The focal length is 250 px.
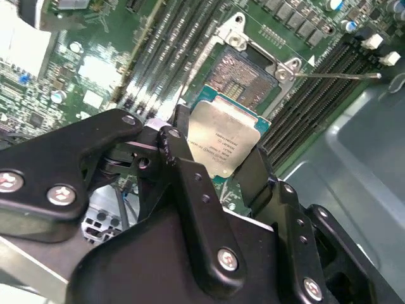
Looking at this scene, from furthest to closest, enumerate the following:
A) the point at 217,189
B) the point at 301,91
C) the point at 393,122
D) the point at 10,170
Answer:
the point at 217,189
the point at 301,91
the point at 393,122
the point at 10,170

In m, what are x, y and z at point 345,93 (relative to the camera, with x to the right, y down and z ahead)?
(0.121, -0.048, 0.209)

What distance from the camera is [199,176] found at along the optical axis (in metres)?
0.086

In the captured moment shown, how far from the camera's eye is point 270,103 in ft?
0.697

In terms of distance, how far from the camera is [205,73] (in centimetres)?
20.0

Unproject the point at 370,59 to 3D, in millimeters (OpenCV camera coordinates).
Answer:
(125, -68, 185)

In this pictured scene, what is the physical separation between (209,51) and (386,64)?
13.2cm

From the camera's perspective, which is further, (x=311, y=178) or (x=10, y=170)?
(x=311, y=178)

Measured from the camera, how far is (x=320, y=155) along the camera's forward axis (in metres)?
0.220

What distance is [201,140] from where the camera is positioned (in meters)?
0.145

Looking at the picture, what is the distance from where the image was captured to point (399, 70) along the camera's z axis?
0.618 ft

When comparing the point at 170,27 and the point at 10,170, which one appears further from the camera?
the point at 170,27

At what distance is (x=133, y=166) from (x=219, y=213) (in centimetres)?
4.5

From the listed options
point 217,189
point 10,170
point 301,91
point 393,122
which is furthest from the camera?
point 217,189

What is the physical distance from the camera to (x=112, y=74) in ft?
0.662

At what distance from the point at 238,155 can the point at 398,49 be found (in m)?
0.159

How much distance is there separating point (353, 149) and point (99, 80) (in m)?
0.210

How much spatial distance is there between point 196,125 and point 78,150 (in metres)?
0.074

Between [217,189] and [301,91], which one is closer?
[301,91]

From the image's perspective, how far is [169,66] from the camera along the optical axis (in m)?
0.197

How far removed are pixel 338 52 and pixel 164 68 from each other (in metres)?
0.136

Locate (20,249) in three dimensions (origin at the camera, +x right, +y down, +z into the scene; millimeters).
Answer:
(-40, 22, 55)

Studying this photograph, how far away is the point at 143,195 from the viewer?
0.342 feet
